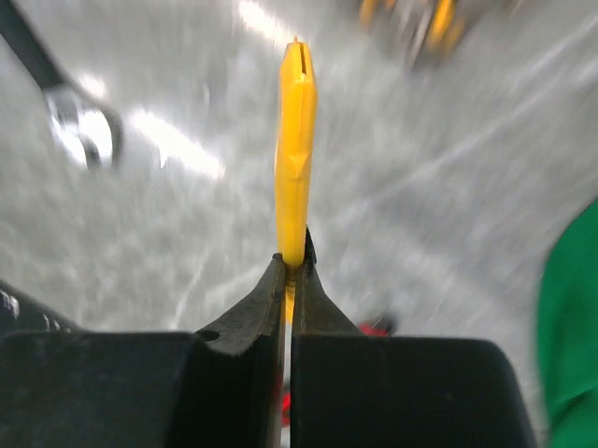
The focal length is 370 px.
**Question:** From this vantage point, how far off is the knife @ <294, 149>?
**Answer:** about 0.093 metres

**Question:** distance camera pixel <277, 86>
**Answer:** about 0.276 metres

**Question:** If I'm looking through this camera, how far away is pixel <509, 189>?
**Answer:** about 0.290 metres

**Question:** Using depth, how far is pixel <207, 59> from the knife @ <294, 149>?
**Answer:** about 0.220 metres

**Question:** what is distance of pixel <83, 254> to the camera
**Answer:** about 0.328 metres

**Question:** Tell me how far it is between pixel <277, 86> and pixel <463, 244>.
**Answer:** about 0.197 metres

